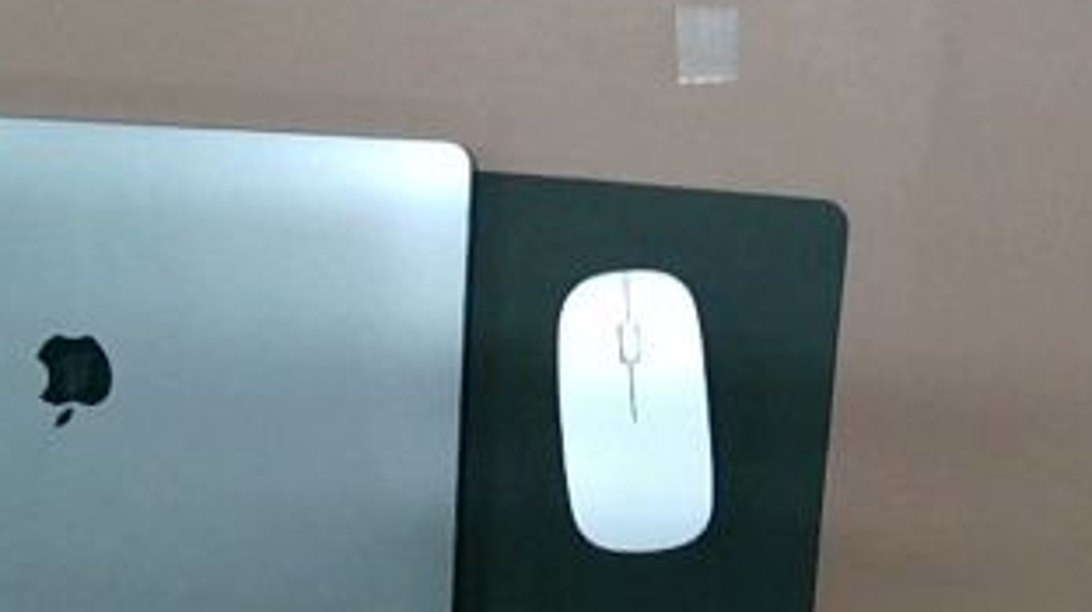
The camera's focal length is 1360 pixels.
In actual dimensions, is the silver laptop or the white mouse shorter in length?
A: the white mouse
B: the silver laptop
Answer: A
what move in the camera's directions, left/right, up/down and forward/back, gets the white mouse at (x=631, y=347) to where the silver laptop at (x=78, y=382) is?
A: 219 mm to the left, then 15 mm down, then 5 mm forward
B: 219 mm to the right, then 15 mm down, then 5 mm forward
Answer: A
